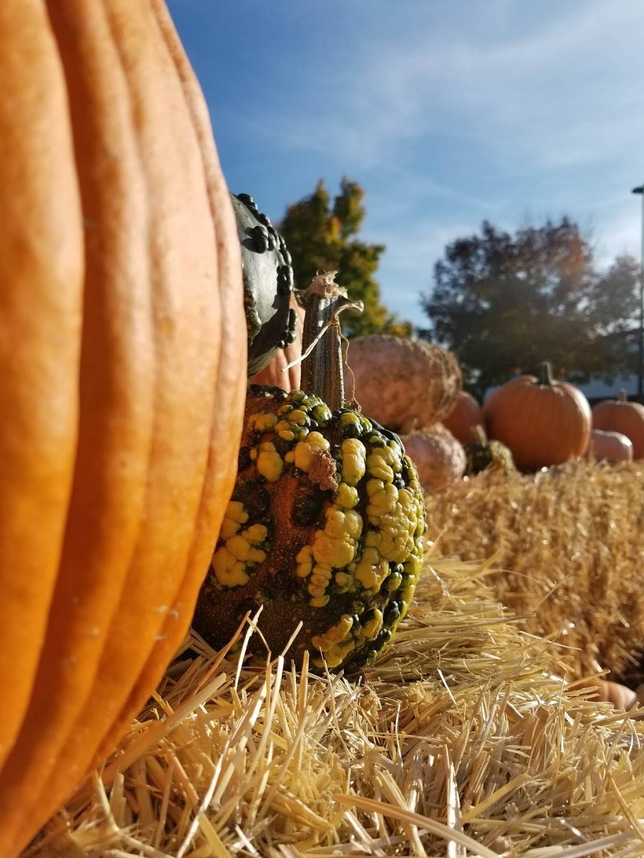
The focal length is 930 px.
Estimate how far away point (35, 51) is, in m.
0.729
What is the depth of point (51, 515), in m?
0.722
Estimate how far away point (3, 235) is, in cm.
70.6
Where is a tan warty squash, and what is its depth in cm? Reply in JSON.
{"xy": [402, 381], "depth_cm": 217.9}
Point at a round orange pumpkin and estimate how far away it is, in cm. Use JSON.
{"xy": [539, 420], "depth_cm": 271.9}
